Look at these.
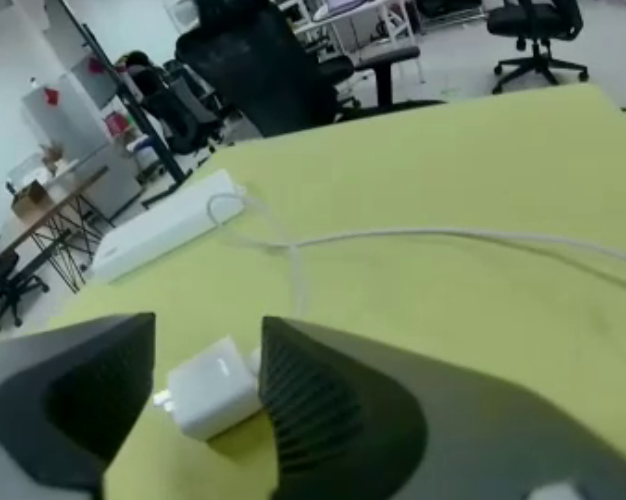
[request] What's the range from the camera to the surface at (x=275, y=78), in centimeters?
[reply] That's 80.4 centimeters.
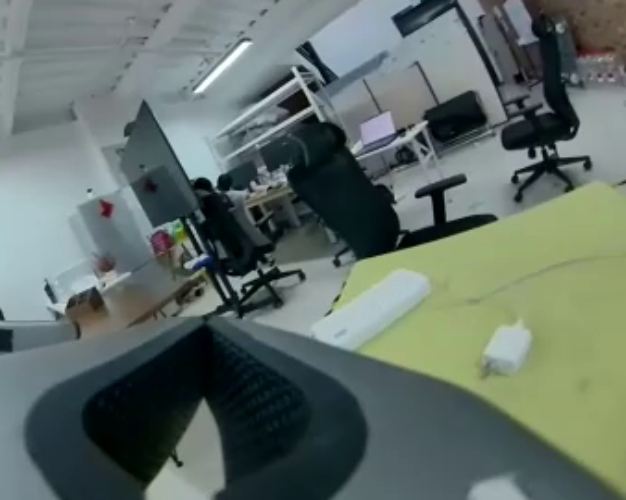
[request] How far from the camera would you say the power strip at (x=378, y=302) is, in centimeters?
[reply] Maybe 53.7 centimeters.
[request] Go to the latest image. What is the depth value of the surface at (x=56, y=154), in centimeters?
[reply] The depth is 207.7 centimeters.
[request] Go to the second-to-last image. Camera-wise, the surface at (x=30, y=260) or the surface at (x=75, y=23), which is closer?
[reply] Going with the surface at (x=75, y=23).
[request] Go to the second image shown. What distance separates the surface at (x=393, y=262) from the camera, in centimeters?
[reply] Roughly 70.0 centimeters from the viewpoint.
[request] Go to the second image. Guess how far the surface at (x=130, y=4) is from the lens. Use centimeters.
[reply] It's roughly 141.5 centimeters from the lens.
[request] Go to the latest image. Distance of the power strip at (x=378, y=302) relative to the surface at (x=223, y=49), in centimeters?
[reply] ~408.9 centimeters
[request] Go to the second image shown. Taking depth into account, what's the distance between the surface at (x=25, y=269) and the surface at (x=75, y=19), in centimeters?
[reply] That's roughly 243.7 centimeters.
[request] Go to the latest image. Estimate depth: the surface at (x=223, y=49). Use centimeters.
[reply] The depth is 314.8 centimeters.
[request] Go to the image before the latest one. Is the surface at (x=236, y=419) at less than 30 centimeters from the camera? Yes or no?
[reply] Yes
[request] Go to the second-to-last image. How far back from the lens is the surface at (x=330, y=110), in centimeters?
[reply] I'd say 104.0 centimeters.
